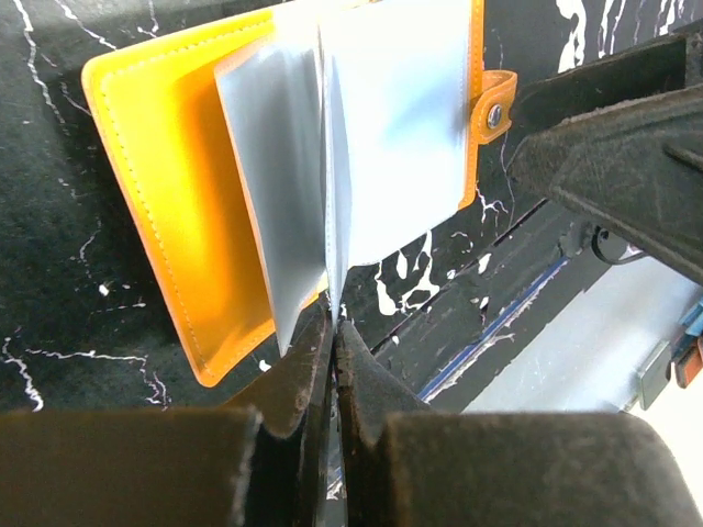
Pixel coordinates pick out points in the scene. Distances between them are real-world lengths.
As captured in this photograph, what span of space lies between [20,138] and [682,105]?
0.515 ft

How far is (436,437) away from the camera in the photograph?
3.2cm

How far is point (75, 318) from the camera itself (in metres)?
0.14

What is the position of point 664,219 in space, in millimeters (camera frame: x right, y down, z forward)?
(79, -11, 121)

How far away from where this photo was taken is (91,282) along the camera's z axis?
141mm

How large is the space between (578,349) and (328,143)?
1.309ft

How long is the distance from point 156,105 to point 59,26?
3.1 centimetres

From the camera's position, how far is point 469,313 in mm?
296

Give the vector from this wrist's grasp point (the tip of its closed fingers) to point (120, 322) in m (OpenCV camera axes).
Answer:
(-0.069, 0.000, 0.003)

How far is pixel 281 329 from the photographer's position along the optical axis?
163mm

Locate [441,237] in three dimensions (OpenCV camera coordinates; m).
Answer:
(0.045, -0.013, 0.243)

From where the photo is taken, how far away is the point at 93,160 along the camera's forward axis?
0.420 feet

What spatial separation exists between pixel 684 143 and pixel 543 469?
0.11 meters

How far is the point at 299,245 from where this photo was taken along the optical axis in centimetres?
16.3

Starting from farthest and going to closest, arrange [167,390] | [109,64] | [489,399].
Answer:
1. [489,399]
2. [167,390]
3. [109,64]

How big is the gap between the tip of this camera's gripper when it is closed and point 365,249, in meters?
0.05

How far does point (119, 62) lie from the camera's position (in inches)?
3.99

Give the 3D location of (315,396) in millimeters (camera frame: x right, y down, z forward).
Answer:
(-6, 24, 85)

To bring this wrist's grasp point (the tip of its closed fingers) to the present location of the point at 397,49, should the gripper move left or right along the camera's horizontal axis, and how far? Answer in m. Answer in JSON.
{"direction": "right", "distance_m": 0.022}

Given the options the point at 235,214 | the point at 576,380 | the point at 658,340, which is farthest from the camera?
the point at 658,340

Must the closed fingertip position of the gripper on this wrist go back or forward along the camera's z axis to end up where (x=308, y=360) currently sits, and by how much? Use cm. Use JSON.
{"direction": "back", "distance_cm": 4.7}

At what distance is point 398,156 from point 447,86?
0.03 metres

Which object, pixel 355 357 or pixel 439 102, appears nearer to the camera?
pixel 355 357

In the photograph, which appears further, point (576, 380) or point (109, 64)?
point (576, 380)

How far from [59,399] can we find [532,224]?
0.871 feet

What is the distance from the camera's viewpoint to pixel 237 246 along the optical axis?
148mm
